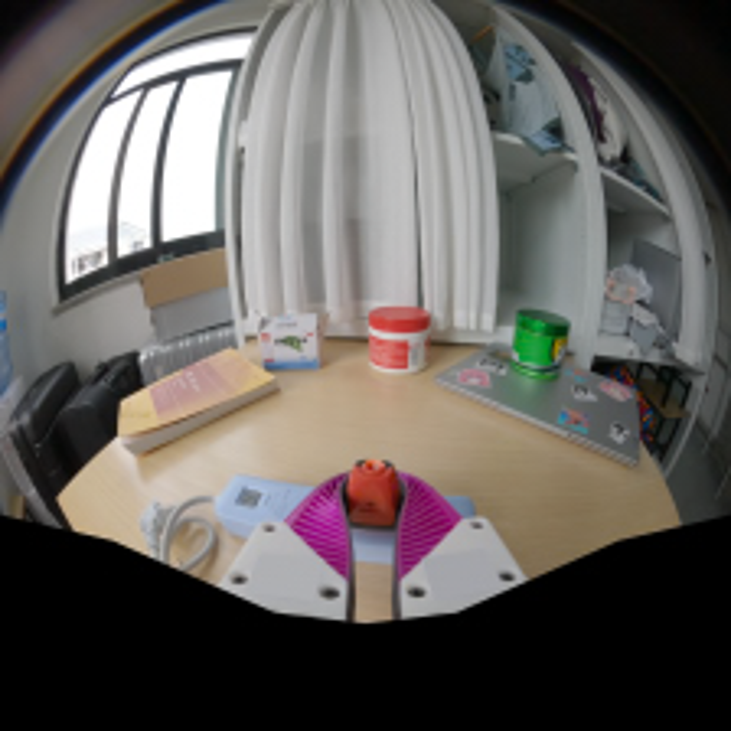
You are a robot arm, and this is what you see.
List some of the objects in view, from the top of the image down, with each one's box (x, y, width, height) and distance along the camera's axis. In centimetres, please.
cardboard box: [140, 248, 88, 62], 68.9 cm
red-lidded white jar: [369, 307, 62, 65], 41.2 cm
green jar: [512, 310, 59, 69], 35.3 cm
cardboard box: [258, 313, 68, 56], 45.4 cm
gray laptop: [437, 346, 203, 121], 27.6 cm
yellow book: [117, 349, 160, 105], 38.2 cm

